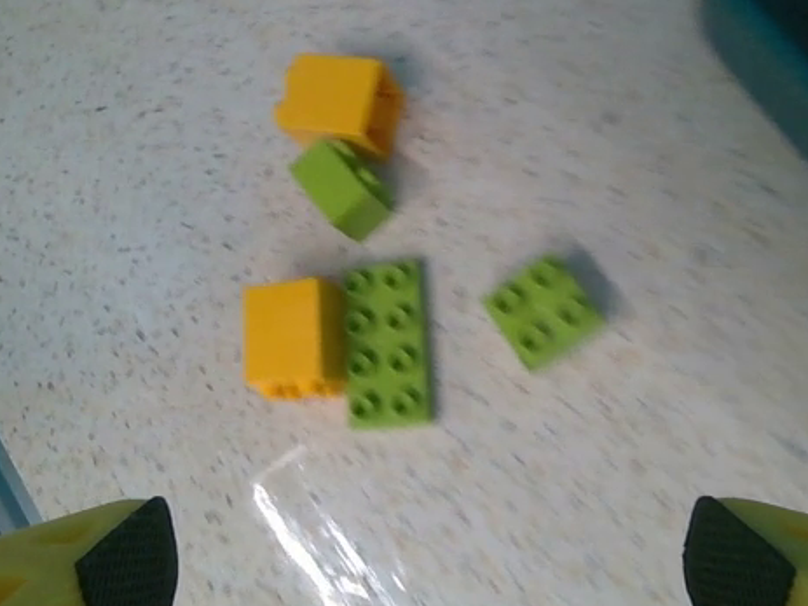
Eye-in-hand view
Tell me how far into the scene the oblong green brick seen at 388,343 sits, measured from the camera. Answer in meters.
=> 0.263 meters
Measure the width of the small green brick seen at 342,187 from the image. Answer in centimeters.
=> 2.5 centimeters
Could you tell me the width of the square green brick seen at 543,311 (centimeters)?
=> 3.1 centimeters
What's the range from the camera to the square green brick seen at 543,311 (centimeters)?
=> 23.8 centimeters
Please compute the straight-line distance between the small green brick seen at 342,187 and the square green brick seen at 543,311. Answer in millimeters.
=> 87 millimeters
